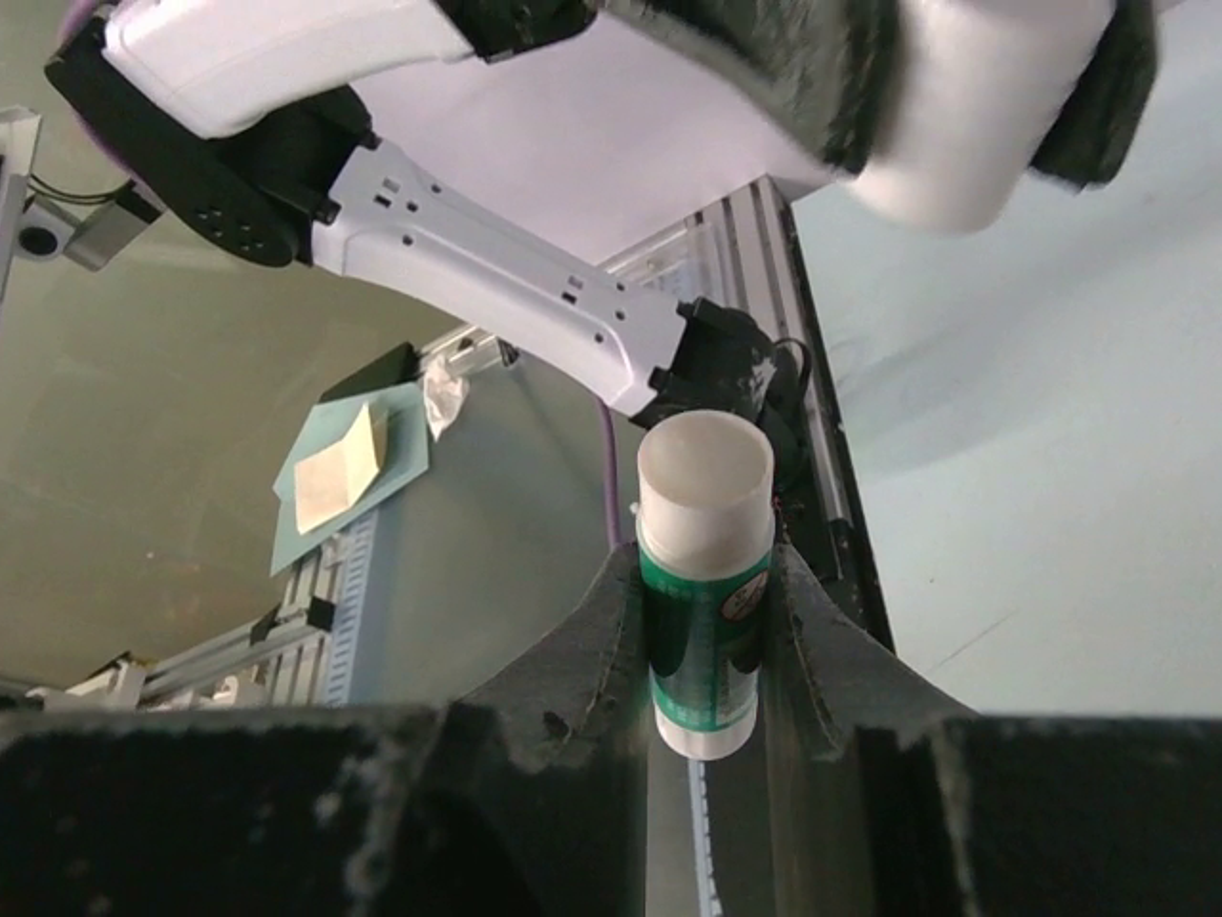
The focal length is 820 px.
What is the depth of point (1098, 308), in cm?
51.4
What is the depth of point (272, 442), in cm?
138.3
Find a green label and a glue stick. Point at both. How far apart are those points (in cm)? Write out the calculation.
Green label: pixel (703, 621), depth ~ 11.8 cm
Glue stick: pixel (703, 449), depth ~ 10.8 cm
Offset across the image ~ 2.5 cm
Depth offset = 11.8 - 10.8 = 1.0 cm
Distance = sqrt(offset across the image**2 + depth offset**2) = sqrt(2.5**2 + 1.0**2) = 2.7 cm
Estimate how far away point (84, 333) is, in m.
1.166
